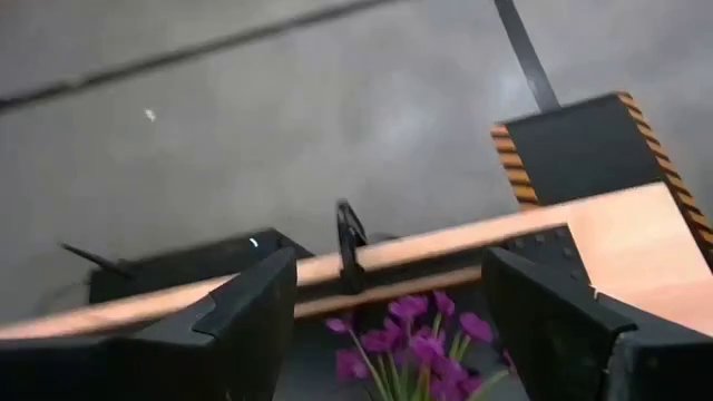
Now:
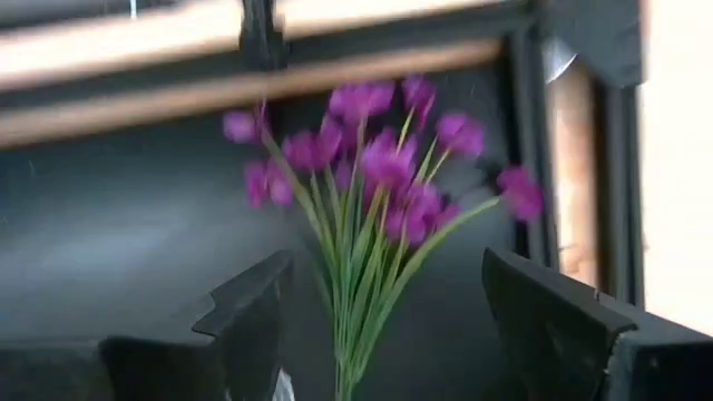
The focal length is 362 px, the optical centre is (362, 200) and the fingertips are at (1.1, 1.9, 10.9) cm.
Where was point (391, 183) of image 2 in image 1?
[429, 359]
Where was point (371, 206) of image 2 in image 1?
[419, 377]
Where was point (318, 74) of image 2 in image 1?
[382, 293]
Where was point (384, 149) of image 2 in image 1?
[424, 337]
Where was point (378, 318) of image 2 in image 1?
out of view
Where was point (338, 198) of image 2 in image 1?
[396, 373]
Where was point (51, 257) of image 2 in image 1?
out of view
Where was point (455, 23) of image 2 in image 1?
[459, 259]
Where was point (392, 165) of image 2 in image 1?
[429, 346]
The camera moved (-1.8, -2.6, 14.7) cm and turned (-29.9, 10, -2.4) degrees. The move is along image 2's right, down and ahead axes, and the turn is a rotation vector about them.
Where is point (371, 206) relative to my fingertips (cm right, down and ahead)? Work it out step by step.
In image 1: (419, 377)
Lens distortion: small, but the parallax is too slight for a reliable depth
Depth by eye ~ 21.5 cm
Right of the camera = (x - centre x) * depth / focal length = (371 - 362) * 21.5 / 362 = 0.5 cm
Down from the camera = (y - centre y) * depth / focal length = (206 - 200) * 21.5 / 362 = 0.4 cm
From the fingertips = (right, down, depth) - fingertips = (0.5, 0.4, 21.5) - (1.1, 1.9, 10.9) = (-0.6, -1.5, 10.6) cm
Between the fingers? no
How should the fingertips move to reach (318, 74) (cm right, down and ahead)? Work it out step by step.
In image 1: (382, 293)
Lens distortion: small
With the camera's turn undone = (382, 293) rotated by (29.9, -10, 2.4) degrees = (317, 99)
Shift in y = 99 - 74 = 25 px
Pixels from centre = 99 - 200 = -101 px
Depth = (focal length * move down - pixels from centre * move ahead) / shift = (362 * (-2.6) - (-101) * 14.7) / 25 = (-941.2 - (-1484.7)) / 25 = 543.5 / 25 = 21.7 cm
Right of the camera = (x - centre x) * depth / focal length = (318 - 362) * 21.7 / 362 = -2.6 cm
Down from the camera = (y - centre y) * depth / focal length = (74 - 200) * 21.7 / 362 = -7.6 cm
From the fingertips = (right, down, depth) - fingertips = (-2.6, -7.6, 21.7) - (1.1, 1.9, 10.9) = (-3.7, -9.5, 10.8) cm
Between the fingers? no
